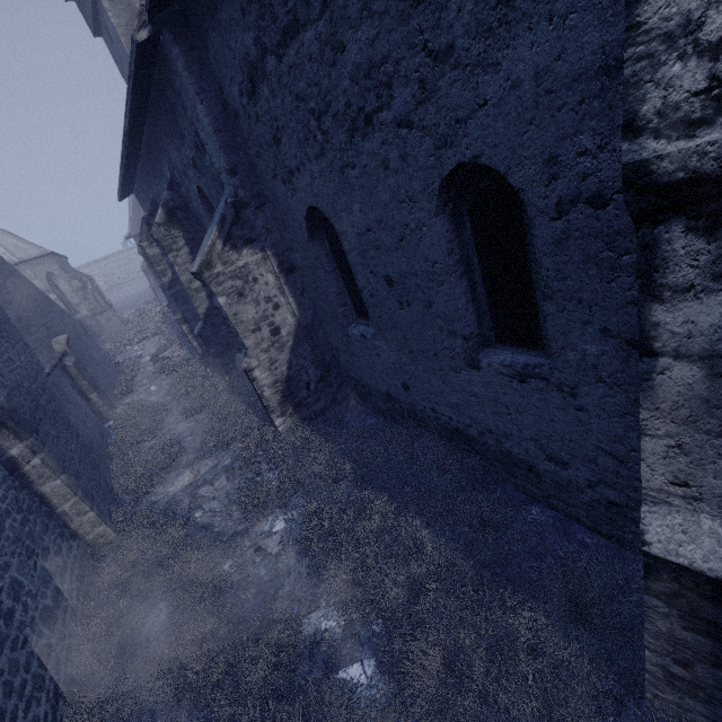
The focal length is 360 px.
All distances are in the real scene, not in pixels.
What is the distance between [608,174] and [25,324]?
14.4 meters

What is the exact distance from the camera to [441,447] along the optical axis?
216 inches

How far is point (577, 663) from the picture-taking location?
2.88 meters

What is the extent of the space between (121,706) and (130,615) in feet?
4.35

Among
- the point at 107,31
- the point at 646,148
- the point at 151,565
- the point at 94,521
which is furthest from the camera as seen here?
the point at 107,31

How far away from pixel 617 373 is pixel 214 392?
10.8 meters

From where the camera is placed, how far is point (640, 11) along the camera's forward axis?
1.34m

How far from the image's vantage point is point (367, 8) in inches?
115

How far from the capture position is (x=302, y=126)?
14.5 ft

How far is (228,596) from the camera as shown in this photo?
16.5 feet

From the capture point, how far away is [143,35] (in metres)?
5.20

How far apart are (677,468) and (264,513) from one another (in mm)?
5557

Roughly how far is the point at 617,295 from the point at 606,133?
3.44ft

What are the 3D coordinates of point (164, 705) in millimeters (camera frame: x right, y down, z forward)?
(-2241, 3923, 4109)

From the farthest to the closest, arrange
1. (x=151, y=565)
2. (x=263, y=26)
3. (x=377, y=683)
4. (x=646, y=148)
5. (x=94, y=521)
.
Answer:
(x=94, y=521) → (x=151, y=565) → (x=263, y=26) → (x=377, y=683) → (x=646, y=148)

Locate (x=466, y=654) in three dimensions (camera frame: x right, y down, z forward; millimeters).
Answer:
(970, 2703, 3320)

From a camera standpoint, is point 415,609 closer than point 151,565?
Yes

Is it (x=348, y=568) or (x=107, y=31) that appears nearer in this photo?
(x=348, y=568)

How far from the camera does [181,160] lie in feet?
25.9

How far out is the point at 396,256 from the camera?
4324mm

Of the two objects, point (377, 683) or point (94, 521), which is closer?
point (377, 683)

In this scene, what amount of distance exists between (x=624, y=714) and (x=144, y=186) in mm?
16774

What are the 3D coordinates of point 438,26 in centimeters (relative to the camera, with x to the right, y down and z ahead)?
(55, -238, 257)
